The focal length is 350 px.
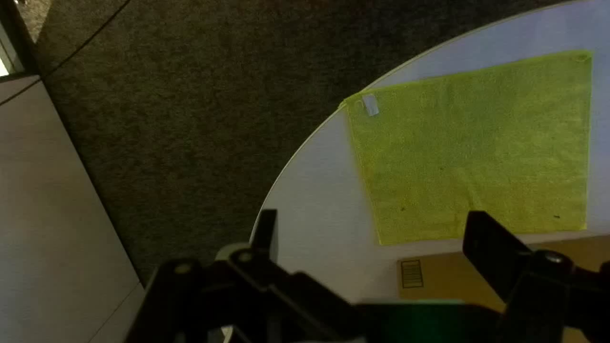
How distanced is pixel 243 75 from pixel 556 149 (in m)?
1.117

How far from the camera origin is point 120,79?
1.529m

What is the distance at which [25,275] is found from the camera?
4.692ft

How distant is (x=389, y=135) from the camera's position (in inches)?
24.54

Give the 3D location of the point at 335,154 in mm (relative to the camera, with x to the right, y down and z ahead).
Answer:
(54, -35, 662)

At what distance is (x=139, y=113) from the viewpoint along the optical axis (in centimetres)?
159.0

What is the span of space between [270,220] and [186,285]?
50mm

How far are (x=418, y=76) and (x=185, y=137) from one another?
4.168 ft

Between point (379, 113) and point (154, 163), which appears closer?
point (379, 113)

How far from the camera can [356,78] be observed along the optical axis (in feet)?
4.305

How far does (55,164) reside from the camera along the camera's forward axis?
5.309ft

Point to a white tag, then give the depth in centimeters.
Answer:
[371,105], 60.5 centimeters

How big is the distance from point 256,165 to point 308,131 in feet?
0.992

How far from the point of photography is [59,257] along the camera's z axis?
1594mm

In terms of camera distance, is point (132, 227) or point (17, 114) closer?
point (17, 114)

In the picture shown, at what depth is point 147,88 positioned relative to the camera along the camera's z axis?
1.522m

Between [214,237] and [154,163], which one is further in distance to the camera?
[214,237]

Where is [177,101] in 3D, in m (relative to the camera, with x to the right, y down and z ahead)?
(-0.563, -0.311, 1.521)
